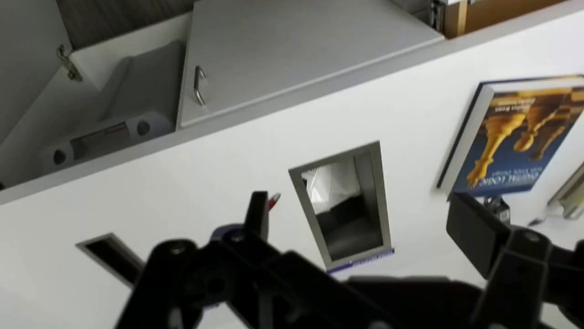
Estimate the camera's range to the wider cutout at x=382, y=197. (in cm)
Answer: 67.9 centimeters
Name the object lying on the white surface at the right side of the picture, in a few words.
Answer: a book about digital logic
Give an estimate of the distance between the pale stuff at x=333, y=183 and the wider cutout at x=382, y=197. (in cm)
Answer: 10.3 centimeters
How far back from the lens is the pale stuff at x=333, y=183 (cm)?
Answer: 70.5 centimeters
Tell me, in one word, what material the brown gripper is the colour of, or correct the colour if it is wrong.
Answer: Black
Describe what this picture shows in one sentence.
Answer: A black gripper hovers over a white surface with rectangular openings, with a book on the right and a pale cabinet at the top.
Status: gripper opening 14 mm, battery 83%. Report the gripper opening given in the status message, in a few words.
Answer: 14 mm
